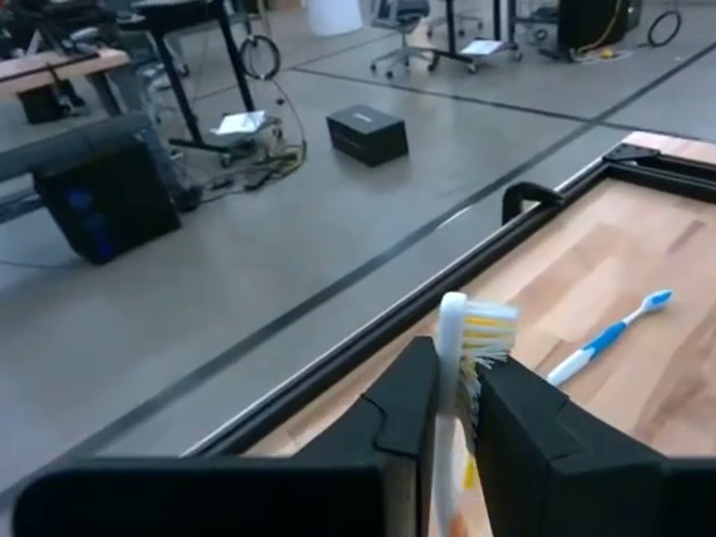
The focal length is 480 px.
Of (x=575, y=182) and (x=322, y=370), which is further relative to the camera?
(x=575, y=182)

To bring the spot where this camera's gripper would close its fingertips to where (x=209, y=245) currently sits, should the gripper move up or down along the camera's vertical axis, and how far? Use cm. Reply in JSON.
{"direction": "up", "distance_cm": 13.5}

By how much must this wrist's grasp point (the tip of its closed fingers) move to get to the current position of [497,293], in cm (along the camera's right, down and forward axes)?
(13.1, 0.7, 40.6)

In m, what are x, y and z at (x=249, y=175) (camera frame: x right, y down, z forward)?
(-0.651, -0.570, 3.033)

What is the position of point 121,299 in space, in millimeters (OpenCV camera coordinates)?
(-1041, 136, 2246)

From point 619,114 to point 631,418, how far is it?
307.9 centimetres

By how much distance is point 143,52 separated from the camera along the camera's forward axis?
371.7 cm

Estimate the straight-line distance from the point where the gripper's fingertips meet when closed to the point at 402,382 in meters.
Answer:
0.031

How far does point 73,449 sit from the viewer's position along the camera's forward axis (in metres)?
1.590

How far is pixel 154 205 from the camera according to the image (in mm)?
2570

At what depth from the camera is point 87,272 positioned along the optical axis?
98.33 inches

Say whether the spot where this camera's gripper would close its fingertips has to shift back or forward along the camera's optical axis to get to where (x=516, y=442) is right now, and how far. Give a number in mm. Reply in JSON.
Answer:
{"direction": "back", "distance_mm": 41}

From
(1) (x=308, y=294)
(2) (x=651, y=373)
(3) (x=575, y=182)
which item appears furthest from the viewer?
(1) (x=308, y=294)

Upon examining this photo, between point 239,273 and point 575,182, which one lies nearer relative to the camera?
point 575,182

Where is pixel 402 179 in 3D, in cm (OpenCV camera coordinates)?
(25.0, -49.3, 268.0)

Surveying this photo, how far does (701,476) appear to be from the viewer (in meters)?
0.032

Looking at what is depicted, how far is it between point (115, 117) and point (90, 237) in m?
0.610

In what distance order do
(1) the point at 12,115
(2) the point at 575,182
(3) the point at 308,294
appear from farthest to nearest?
(1) the point at 12,115, (3) the point at 308,294, (2) the point at 575,182

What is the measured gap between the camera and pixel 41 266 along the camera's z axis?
2609 mm

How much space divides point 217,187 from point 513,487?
3098mm

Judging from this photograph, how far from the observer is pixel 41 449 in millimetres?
1617

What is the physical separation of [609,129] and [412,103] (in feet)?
4.849

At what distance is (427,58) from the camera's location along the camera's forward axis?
14.594ft

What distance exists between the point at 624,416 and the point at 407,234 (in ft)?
6.121

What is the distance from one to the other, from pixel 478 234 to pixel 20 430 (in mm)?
1834

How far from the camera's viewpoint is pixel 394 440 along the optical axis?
6.2 cm

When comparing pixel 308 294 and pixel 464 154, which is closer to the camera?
pixel 308 294
